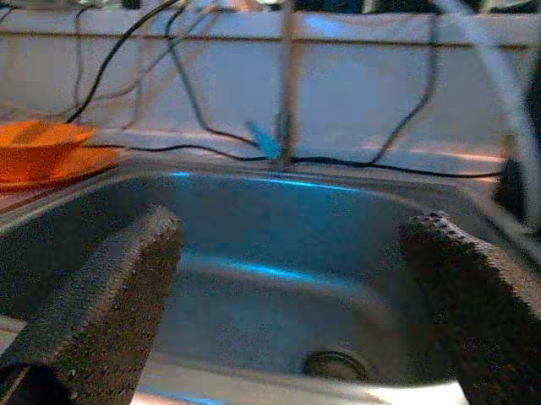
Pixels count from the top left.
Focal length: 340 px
Report the depth value at the drain at pixel (x=337, y=364).
Answer:
I'd say 42.4 cm.
Which one's further back, pixel (x=155, y=214) or pixel (x=344, y=304)?
Answer:
My answer is pixel (x=344, y=304).
Please identify which of pixel (x=472, y=294) and pixel (x=443, y=55) is nearest the camera.
Answer:
Pixel (x=472, y=294), by the look of it.
120 cm: is pixel (x=402, y=172) farther than that from the camera?
Answer:
no
Is pixel (x=302, y=109) less than 20 cm from the camera?
Answer:
no
what's the real distance pixel (x=443, y=55) to the drain at pixel (x=337, y=364)
Answer:
Best guess: 44.4 cm.
How far from the camera would you say pixel (x=63, y=208) is?
Answer:
Its depth is about 41.2 cm.
Let me check the distance from pixel (x=472, y=294) to pixel (x=302, y=109).
Answer:
About 51.0 cm.
